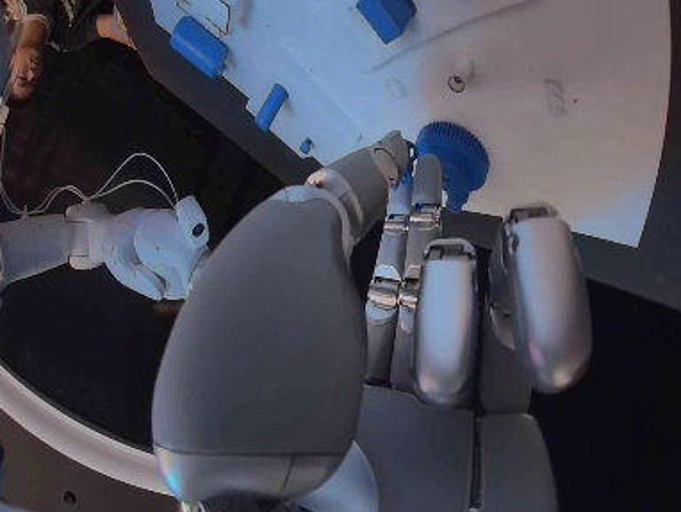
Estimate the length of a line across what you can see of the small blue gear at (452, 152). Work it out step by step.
True size ≈ 5.1 cm
Edge pixels: (437, 122), (472, 190)
Size in the image = √((472 − 437)² + (190 − 122)²) = 76 px
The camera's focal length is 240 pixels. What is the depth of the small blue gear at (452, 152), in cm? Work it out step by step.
Distance = focal length × true size / size in the image = 240 × 5.1 / 76 = 16.1 cm
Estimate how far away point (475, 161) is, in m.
0.154
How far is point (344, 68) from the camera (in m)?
0.164
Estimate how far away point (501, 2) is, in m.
0.065
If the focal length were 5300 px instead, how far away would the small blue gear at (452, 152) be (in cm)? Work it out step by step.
Distance = focal length × true size / size in the image = 5300 × 5.1 / 76 = 355.7 cm
